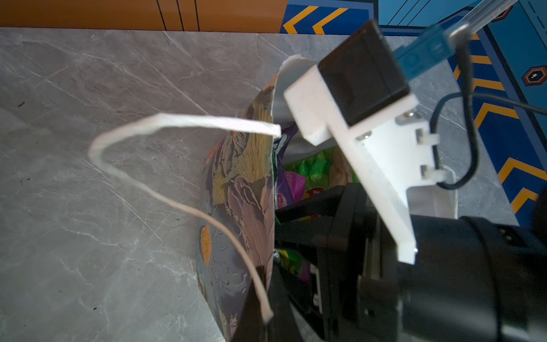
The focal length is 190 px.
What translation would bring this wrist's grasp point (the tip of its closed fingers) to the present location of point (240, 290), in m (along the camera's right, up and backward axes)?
(-0.018, -0.028, -0.037)

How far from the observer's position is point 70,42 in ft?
1.219

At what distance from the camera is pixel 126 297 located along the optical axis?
29.5cm

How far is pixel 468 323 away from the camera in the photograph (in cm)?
7.8

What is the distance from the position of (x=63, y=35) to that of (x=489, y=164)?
1046 mm

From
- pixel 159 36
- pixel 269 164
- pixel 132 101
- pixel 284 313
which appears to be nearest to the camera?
pixel 284 313

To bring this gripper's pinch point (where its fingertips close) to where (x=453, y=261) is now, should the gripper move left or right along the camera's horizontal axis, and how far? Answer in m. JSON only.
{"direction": "right", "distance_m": 0.082}

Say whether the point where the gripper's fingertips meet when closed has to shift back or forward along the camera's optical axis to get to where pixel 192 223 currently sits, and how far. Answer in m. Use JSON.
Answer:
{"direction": "forward", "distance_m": 0.245}

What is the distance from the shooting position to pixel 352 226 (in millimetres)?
100

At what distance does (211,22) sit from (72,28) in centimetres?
28.0

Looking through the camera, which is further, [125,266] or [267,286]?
[125,266]

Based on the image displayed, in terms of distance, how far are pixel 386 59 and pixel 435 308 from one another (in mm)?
100

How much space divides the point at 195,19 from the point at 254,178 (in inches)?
19.01

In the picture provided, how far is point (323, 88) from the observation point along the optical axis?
0.277 feet

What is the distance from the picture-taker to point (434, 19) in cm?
57.2

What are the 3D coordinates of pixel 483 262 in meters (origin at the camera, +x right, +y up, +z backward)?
(0.090, -0.037, -0.080)

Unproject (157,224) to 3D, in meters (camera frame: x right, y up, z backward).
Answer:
(-0.189, -0.091, -0.327)

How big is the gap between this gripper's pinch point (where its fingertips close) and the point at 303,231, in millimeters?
30

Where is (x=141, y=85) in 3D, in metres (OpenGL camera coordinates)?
(-0.249, 0.151, -0.380)

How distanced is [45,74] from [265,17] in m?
0.452

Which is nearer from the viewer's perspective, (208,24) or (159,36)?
(159,36)

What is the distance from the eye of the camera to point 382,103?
7.6 centimetres

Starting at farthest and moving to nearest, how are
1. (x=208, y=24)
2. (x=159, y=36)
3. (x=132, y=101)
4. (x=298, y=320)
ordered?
(x=208, y=24), (x=159, y=36), (x=132, y=101), (x=298, y=320)

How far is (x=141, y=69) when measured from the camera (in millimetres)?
388

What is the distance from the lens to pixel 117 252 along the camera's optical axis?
0.307 meters

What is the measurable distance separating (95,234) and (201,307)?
7.95 inches

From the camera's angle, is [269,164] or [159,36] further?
[159,36]
